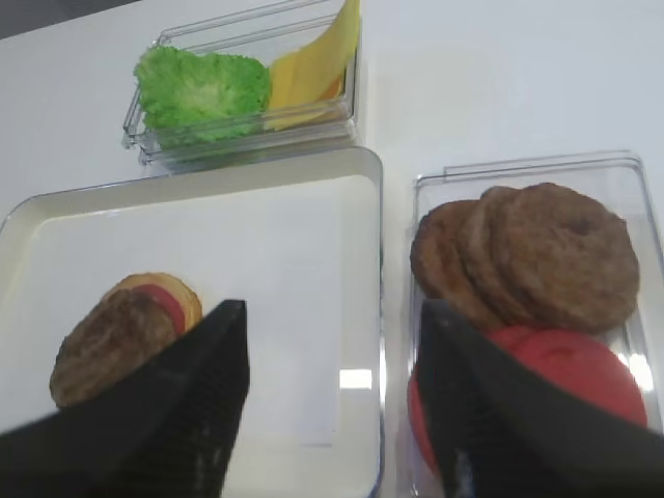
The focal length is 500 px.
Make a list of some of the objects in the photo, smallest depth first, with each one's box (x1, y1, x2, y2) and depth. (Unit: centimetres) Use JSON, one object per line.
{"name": "red tomato slice", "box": [514, 330, 647, 426], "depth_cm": 27.3}
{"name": "red tomato slice", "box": [488, 326, 536, 352], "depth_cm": 27.5}
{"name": "brown burger patty", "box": [493, 184, 639, 333], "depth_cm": 28.7}
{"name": "brown burger patty", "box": [458, 187, 536, 325], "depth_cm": 29.2}
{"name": "brown burger patty", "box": [410, 200, 504, 331], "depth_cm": 29.3}
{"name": "clear plastic container", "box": [399, 151, 664, 496], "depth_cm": 30.7}
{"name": "bun with tomato slice", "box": [50, 273, 202, 408], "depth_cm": 35.7}
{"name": "red tomato slice", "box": [135, 284, 186, 336], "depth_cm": 37.6}
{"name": "white tray", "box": [0, 148, 382, 498], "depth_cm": 39.9}
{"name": "yellow cheese slice", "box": [269, 0, 360, 128], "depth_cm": 43.7}
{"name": "green lettuce", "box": [135, 46, 271, 148], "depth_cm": 44.3}
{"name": "clear plastic container", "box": [122, 0, 359, 172], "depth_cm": 50.3}

